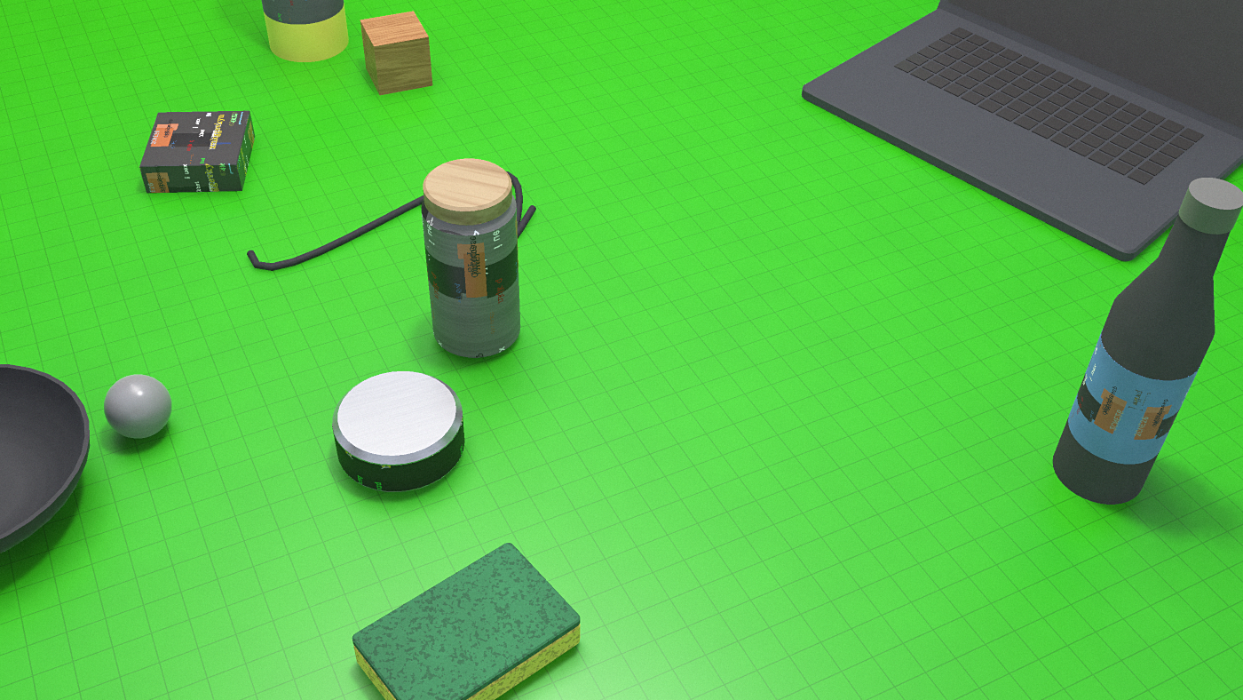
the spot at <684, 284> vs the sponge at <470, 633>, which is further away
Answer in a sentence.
Of the spot at <684, 284> and the sponge at <470, 633>, the one farther from the camera is the spot at <684, 284>.
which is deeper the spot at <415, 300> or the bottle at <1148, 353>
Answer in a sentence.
Comparing how far the spot at <415, 300> and the bottle at <1148, 353> are from the camera, the farther is the spot at <415, 300>.
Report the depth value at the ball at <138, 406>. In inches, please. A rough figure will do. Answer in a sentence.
The camera's distance to the ball at <138, 406> comes out to 33 inches.
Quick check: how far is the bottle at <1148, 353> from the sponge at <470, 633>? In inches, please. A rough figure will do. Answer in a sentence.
Measured in 3D, the distance from the bottle at <1148, 353> to the sponge at <470, 633> is 17 inches.
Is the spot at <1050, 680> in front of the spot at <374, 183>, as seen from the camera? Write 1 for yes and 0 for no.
1
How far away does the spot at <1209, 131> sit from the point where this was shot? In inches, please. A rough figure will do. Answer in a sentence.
From where the picture was taken, the spot at <1209, 131> is about 45 inches away.
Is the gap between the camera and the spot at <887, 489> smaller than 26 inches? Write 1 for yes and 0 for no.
0
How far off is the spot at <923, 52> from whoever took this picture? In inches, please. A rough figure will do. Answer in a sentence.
From where the picture was taken, the spot at <923, 52> is about 49 inches away.
